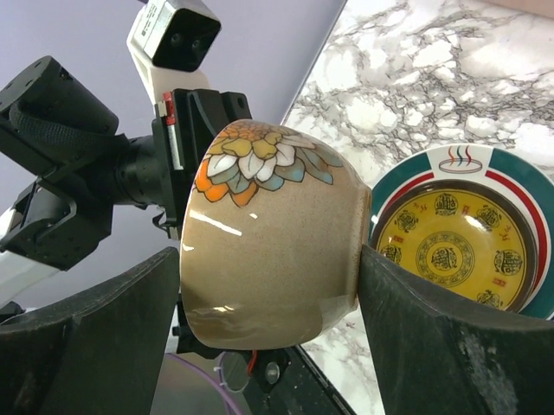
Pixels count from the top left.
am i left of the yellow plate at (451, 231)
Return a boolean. True
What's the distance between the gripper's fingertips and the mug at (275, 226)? 3.1 centimeters
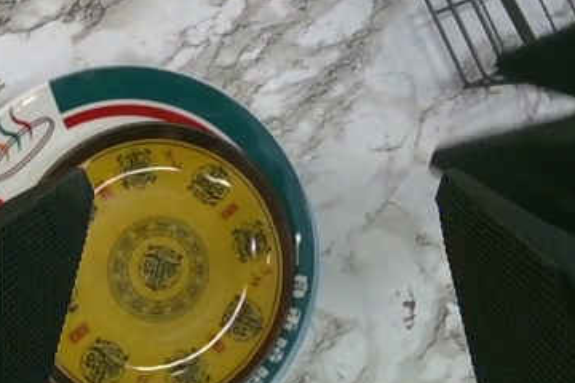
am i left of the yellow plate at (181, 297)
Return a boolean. False
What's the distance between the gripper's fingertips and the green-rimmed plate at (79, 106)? 21.3 centimeters
